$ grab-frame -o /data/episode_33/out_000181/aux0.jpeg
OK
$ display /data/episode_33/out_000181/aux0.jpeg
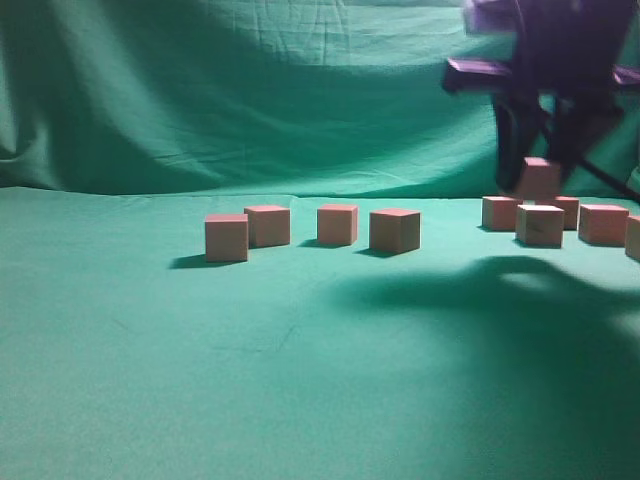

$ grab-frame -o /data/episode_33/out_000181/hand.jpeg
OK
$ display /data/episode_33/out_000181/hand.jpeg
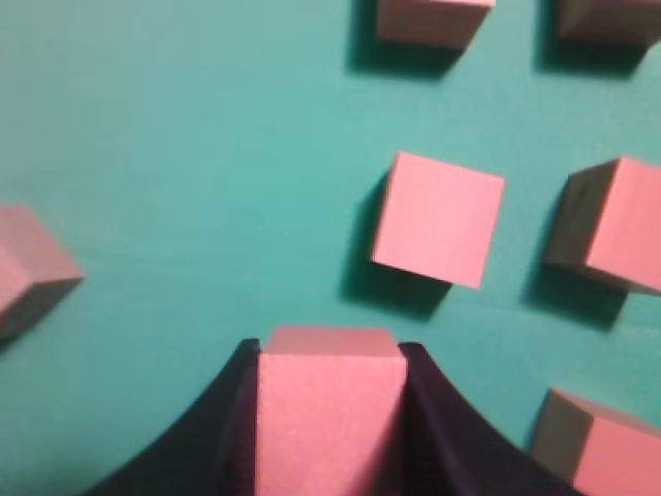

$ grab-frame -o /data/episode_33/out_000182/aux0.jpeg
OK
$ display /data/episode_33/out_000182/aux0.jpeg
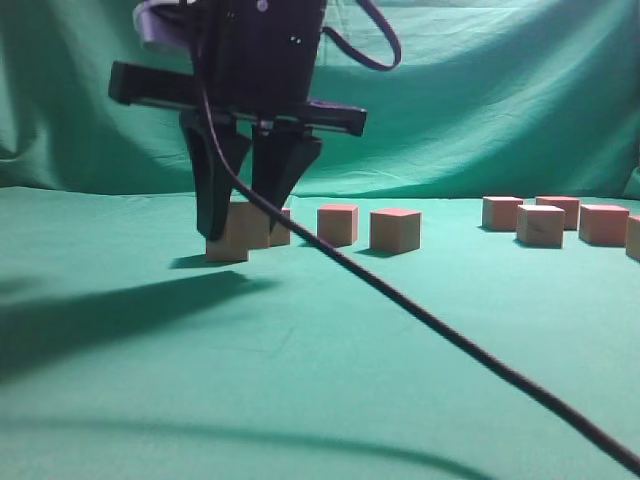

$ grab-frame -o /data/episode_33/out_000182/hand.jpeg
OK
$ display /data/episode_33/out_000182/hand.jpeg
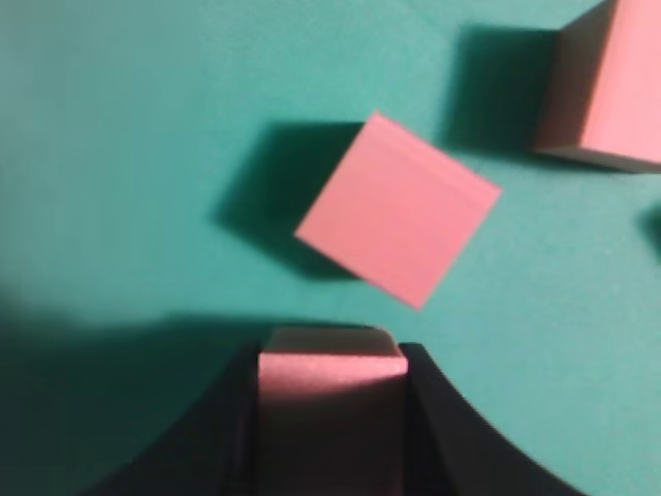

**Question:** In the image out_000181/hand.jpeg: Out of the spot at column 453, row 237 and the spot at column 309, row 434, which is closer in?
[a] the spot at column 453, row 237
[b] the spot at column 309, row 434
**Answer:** b

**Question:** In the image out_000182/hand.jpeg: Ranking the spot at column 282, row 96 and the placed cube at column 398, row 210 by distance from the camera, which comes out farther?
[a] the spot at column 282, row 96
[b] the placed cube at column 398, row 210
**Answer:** a

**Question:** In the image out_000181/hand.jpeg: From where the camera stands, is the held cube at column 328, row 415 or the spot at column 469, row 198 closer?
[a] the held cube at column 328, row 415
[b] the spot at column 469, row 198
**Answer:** a

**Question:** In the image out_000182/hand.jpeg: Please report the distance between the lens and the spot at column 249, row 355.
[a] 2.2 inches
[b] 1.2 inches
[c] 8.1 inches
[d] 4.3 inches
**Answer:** d

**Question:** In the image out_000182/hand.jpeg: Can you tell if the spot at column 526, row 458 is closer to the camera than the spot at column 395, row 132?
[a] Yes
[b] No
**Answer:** a

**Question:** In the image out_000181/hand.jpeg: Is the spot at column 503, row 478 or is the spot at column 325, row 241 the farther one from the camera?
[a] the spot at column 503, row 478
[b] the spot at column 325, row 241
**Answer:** b

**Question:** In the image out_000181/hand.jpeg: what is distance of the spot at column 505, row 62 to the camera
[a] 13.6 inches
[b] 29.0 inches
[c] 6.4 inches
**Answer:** c

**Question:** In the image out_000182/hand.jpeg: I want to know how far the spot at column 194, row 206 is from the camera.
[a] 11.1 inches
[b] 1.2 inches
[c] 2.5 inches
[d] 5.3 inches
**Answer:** d

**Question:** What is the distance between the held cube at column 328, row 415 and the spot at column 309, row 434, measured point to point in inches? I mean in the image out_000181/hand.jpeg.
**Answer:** 0.2 inches

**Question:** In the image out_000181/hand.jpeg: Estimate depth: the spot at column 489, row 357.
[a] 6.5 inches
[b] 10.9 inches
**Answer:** a

